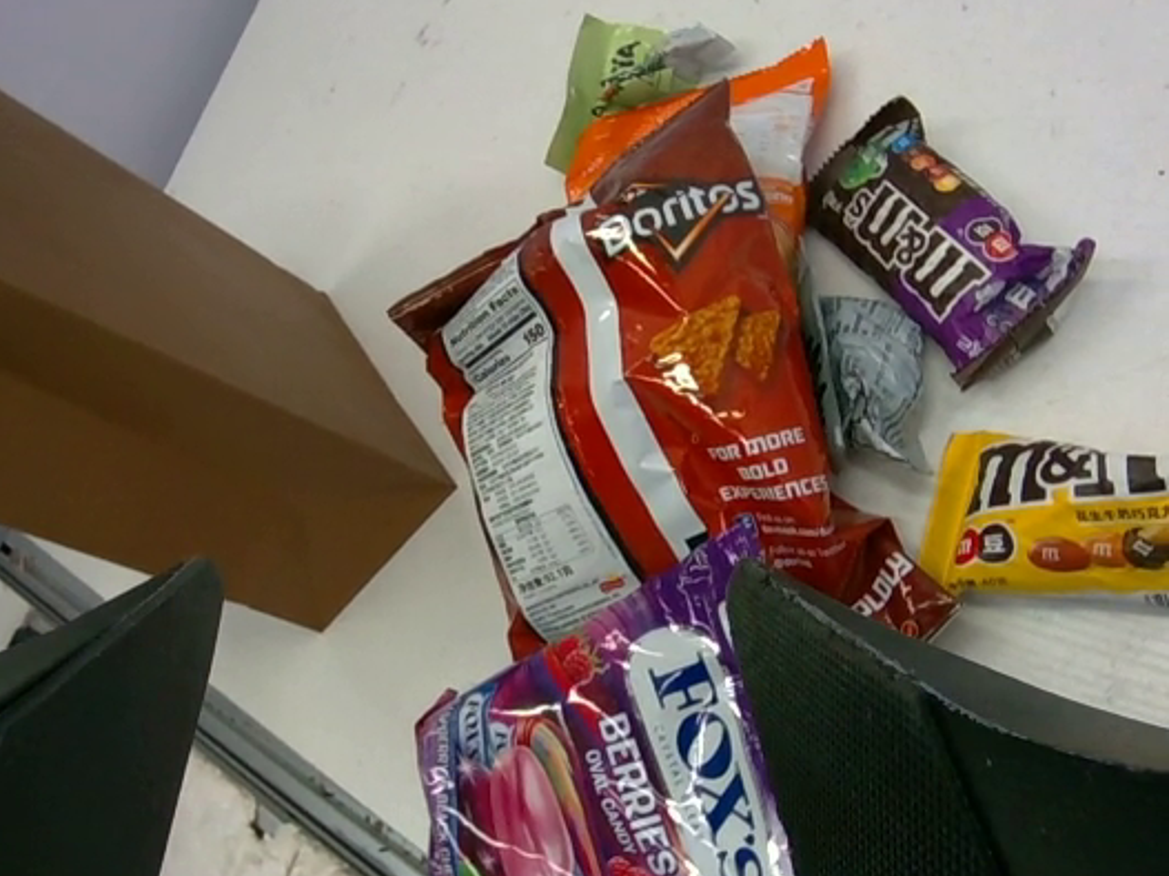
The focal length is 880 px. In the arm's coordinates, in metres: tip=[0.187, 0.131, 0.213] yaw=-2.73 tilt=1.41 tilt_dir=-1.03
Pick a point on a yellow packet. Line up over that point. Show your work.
Yellow packet: pixel (1032, 513)
Going straight down, the gripper lands at: (854, 726)
Error right in the image: about 0.071 m
Error up in the image: about 0.049 m
Image right, in the arm's axes = (cos(yaw), sin(yaw)) = (cos(-2.73), sin(-2.73)) = (-0.916, -0.400)
Image up, in the arm's axes = (-sin(yaw), cos(yaw)) = (0.400, -0.916)
Move = error right * image right + error up * image up = 0.071 * (-0.916, -0.400) + 0.049 * (0.400, -0.916) = (-0.045, -0.073) m
Target = tip + move = (0.187, 0.131) + (-0.045, -0.073) = (0.142, 0.058) m
Distance to move = sqrt((-0.045)^2 + (-0.073)^2) = 0.086 m
Lined up already (within 0.02 m)? 0.086 >= 0.02, so no
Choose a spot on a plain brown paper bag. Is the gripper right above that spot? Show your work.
Plain brown paper bag: pixel (27, 344)
Going straight down, the gripper lands at: (854, 726)
Error right in the image: about -0.200 m
Error up in the image: about 0.127 m
Image right, in the arm's axes = (cos(yaw), sin(yaw)) = (cos(-2.73), sin(-2.73)) = (-0.916, -0.400)
Image up, in the arm's axes = (-sin(yaw), cos(yaw)) = (0.400, -0.916)
Move = error right * image right + error up * image up = -0.200 * (-0.916, -0.400) + 0.127 * (0.400, -0.916) = (0.234, -0.036) m
Target = tip + move = (0.187, 0.131) + (0.234, -0.036) = (0.421, 0.095) m
Distance to move = sqrt(0.234^2 + (-0.036)^2) = 0.237 m
Lined up (within 0.02 m)? 0.237 >= 0.02, so no
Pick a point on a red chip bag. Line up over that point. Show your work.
Red chip bag: pixel (619, 369)
Going straight down, the gripper lands at: (854, 726)
Error right in the image: about -0.033 m
Error up in the image: about 0.116 m
Image right, in the arm's axes = (cos(yaw), sin(yaw)) = (cos(-2.73), sin(-2.73)) = (-0.916, -0.400)
Image up, in the arm's axes = (-sin(yaw), cos(yaw)) = (0.400, -0.916)
Move = error right * image right + error up * image up = -0.033 * (-0.916, -0.400) + 0.116 * (0.400, -0.916) = (0.077, -0.093) m
Target = tip + move = (0.187, 0.131) + (0.077, -0.093) = (0.264, 0.038) m
Distance to move = sqrt(0.077^2 + (-0.093)^2) = 0.121 m
Lined up already (within 0.02 m)? 0.121 >= 0.02, so no
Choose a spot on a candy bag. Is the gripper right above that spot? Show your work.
Candy bag: pixel (604, 821)
Going straight down, the gripper lands at: (854, 726)
Error right in the image: about -0.079 m
Error up in the image: about -0.027 m
Image right, in the arm's axes = (cos(yaw), sin(yaw)) = (cos(-2.73), sin(-2.73)) = (-0.916, -0.400)
Image up, in the arm's axes = (-sin(yaw), cos(yaw)) = (0.400, -0.916)
Move = error right * image right + error up * image up = -0.079 * (-0.916, -0.400) + (-0.027) * (0.400, -0.916) = (0.062, 0.056) m
Target = tip + move = (0.187, 0.131) + (0.062, 0.056) = (0.249, 0.187) m
Distance to move = sqrt(0.062^2 + 0.056^2) = 0.084 m
Lined up (within 0.02 m)? 0.084 >= 0.02, so no
